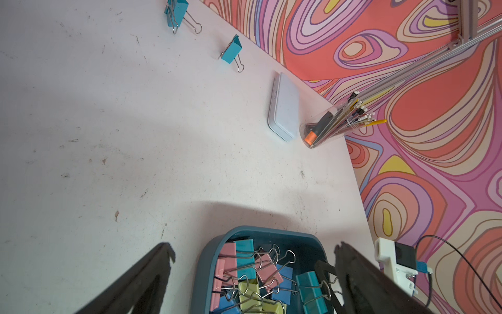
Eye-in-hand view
Along the gripper's pointing direction, the pink clip near 220,270 lies ahead of the fingertips by 8 cm.
Along the gripper's pointing direction, the teal clip near 229,55 lies ahead of the fingertips by 39 cm.
With respect to the gripper tips, the lateral displacement of the teal clip near 229,55 is 5 cm to the left.
Seen from the wrist camera, the teal clip near 229,55 sits off the gripper axis vertically, at 10 cm up.
